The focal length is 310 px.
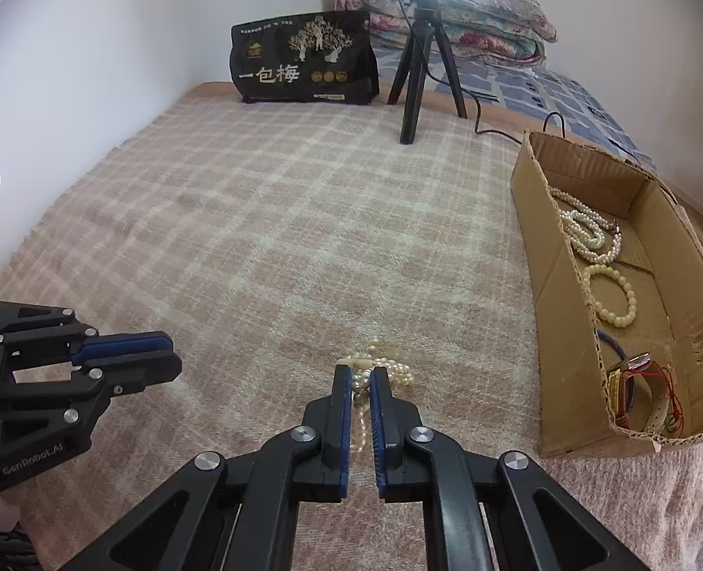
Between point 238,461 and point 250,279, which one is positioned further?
point 250,279

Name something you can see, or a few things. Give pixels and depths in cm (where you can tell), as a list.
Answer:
- plaid blanket (262, 245): 22.0 cm
- pale bead bracelet (613, 298)
- tripod (418, 80): 29.2 cm
- black snack bag (303, 60): 36.5 cm
- watch (639, 391)
- cream pearl necklace (395, 368)

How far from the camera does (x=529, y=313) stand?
17.8 centimetres

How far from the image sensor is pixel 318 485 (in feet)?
0.210

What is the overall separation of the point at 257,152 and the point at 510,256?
10.88 inches

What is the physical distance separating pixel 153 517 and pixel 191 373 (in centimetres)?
13.0

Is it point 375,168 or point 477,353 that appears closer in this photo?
point 477,353

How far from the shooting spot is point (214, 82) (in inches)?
20.03

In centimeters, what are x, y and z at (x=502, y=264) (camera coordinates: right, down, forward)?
(10.8, -1.5, 20.2)

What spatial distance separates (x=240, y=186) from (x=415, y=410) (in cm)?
25.8

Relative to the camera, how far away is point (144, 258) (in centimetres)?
22.1

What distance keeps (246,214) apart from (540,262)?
0.744 feet

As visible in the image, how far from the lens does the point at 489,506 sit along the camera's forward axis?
2.36 inches

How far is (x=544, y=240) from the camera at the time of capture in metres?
0.166

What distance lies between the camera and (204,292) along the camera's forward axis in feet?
0.646

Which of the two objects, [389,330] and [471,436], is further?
[389,330]

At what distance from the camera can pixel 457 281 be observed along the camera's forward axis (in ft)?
0.639

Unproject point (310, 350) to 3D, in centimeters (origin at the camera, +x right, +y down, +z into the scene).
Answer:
(-2.3, 3.6, 17.0)
